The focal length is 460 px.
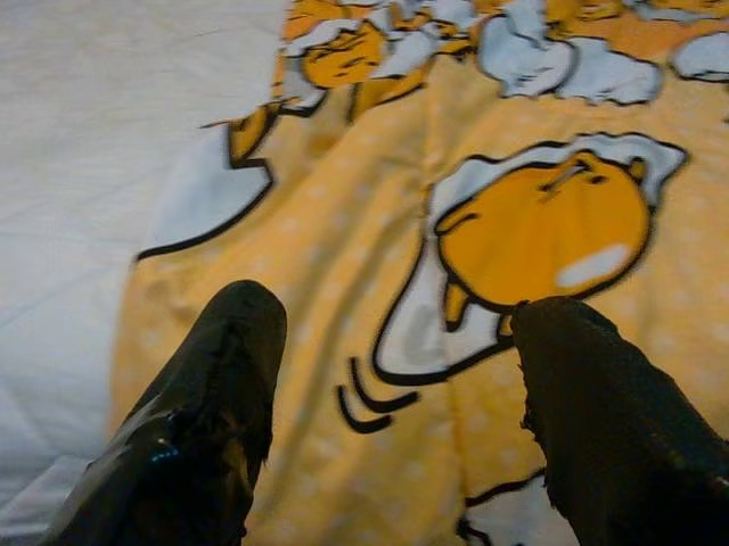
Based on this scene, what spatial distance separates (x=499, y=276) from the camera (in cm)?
26.6

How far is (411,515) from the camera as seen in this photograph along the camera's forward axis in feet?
0.842

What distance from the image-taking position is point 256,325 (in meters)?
0.085

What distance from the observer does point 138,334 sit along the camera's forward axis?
263 mm

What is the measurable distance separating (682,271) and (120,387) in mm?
323

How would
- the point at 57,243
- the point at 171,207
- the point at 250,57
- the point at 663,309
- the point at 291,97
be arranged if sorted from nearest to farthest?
1. the point at 663,309
2. the point at 171,207
3. the point at 57,243
4. the point at 291,97
5. the point at 250,57

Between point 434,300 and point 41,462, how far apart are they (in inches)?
10.24

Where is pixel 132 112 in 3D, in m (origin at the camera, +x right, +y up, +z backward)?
(-0.255, 0.177, -0.510)

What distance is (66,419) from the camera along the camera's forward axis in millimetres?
283

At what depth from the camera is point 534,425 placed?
92mm

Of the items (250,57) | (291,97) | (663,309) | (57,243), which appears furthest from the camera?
(250,57)

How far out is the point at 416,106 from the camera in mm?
350

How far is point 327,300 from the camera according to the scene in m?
0.263

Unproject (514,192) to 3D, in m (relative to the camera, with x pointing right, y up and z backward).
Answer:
(0.101, 0.053, -0.309)

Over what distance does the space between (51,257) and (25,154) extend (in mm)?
192

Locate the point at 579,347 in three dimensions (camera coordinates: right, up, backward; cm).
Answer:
(3.7, -1.3, -7.8)

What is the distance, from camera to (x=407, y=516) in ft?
0.843

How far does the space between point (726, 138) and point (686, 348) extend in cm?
19.6

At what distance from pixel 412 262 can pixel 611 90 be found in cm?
27.1

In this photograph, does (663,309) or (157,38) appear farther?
(157,38)

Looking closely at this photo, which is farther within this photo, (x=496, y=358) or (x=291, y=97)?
(x=291, y=97)

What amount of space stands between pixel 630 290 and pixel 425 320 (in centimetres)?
11.3

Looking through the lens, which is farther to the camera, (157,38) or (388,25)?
(157,38)
